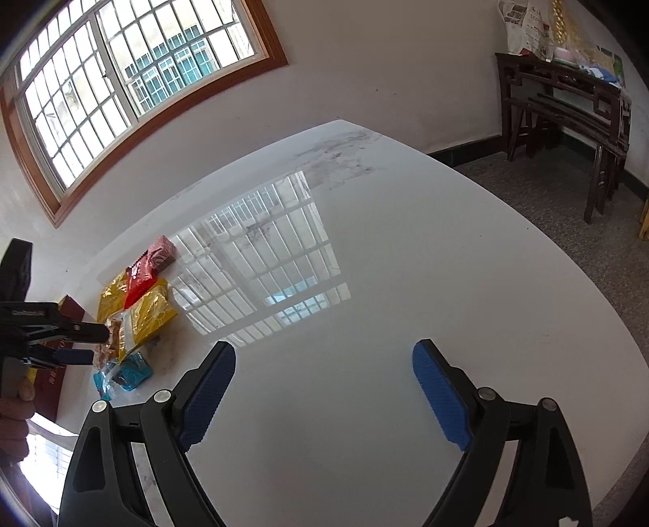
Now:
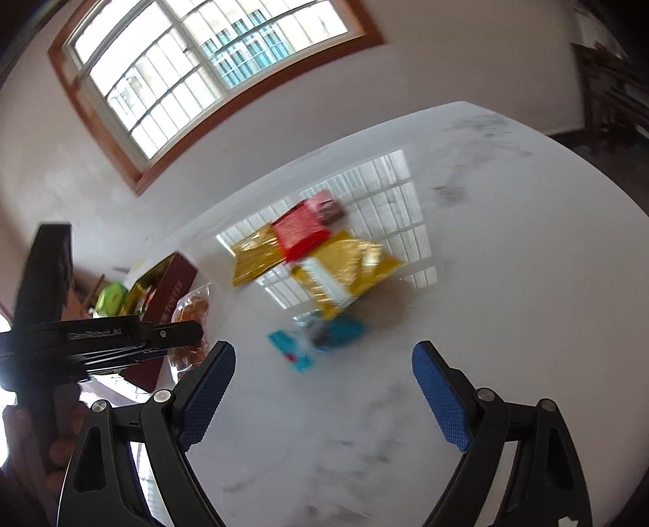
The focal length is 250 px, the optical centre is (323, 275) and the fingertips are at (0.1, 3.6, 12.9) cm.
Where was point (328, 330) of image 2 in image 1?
[121, 373]
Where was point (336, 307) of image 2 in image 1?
[125, 354]
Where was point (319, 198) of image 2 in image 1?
[154, 246]
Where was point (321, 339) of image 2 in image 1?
[118, 380]
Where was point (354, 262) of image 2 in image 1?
[147, 313]
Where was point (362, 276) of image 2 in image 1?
[147, 327]
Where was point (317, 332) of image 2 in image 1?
[114, 375]
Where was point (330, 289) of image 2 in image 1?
[126, 338]
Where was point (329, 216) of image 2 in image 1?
[157, 264]
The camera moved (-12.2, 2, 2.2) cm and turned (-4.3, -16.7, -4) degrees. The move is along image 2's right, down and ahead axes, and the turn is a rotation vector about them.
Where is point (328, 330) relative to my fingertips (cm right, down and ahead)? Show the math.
In image 1: (121, 373)
Lens distortion: too large to triangulate
Depth by eye: about 16.4 cm
Right of the camera = (x - centre x) * depth / focal length = (328 - 323) * 16.4 / 250 = 0.3 cm
Down from the camera = (y - centre y) * depth / focal length = (330 - 275) * 16.4 / 250 = 3.6 cm
Offset = (right, down, depth) - fingertips = (0.3, 3.6, 16.4) - (0.1, 3.6, 12.9) = (0.2, 0.0, 3.5) cm
Between the fingers? no
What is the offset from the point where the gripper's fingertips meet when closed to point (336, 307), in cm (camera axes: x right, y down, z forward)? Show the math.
In image 1: (125, 354)
Lens distortion: too large to triangulate
Depth by eye: about 17.0 cm
Right of the camera = (x - centre x) * depth / focal length = (336 - 323) * 17.0 / 250 = 0.9 cm
Down from the camera = (y - centre y) * depth / focal length = (307 - 275) * 17.0 / 250 = 2.2 cm
Offset = (right, down, depth) - fingertips = (0.9, 2.2, 17.0) - (0.1, 3.6, 12.9) = (0.8, -1.4, 4.1) cm
Between the fingers? no
